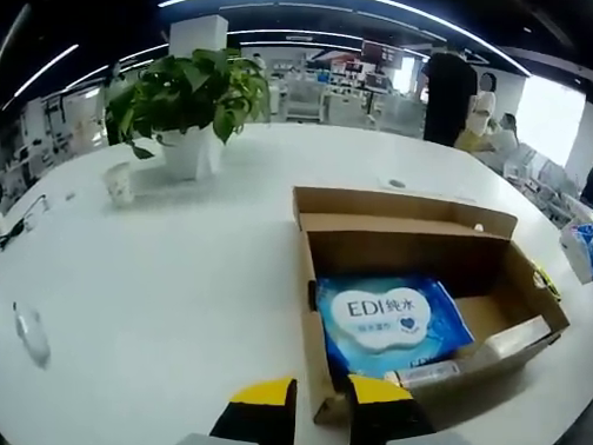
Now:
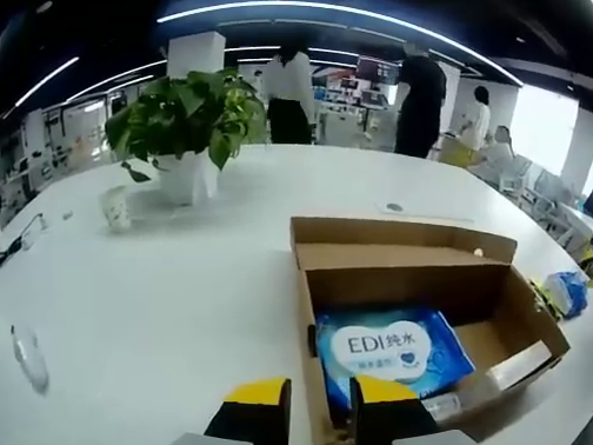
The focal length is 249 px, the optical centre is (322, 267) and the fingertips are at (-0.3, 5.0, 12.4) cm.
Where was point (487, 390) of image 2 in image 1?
[486, 358]
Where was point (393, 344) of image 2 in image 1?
[393, 309]
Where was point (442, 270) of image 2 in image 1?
[443, 240]
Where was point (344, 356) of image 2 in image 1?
[344, 319]
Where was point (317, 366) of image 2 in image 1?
[317, 321]
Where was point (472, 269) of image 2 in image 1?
[472, 241]
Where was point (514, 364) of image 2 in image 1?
[514, 335]
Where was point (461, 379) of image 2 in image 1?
[460, 349]
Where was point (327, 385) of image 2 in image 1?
[327, 344]
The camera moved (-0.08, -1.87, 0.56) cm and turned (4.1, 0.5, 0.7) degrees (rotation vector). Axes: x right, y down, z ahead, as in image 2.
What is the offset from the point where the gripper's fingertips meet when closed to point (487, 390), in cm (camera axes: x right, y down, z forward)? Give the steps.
In image 1: (486, 358)
Lens distortion: too large to triangulate
Depth ≈ 17.5 cm
Right of the camera ≈ 15.6 cm
Down from the camera ≈ 11.6 cm
Offset = (right, down, depth) - fingertips = (15.6, 11.6, 17.5) - (-0.3, 5.0, 12.4) = (15.9, 6.6, 5.1) cm
Would the fingertips close on that exact spot? no
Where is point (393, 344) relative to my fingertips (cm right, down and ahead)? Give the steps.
In image 1: (393, 309)
Lens distortion: too large to triangulate
Depth ≈ 24.2 cm
Right of the camera ≈ 7.4 cm
Down from the camera ≈ 8.0 cm
Offset = (right, down, depth) - fingertips = (7.4, 8.0, 24.2) - (-0.3, 5.0, 12.4) = (7.7, 3.0, 11.8) cm
Would the fingertips close on that exact spot? no
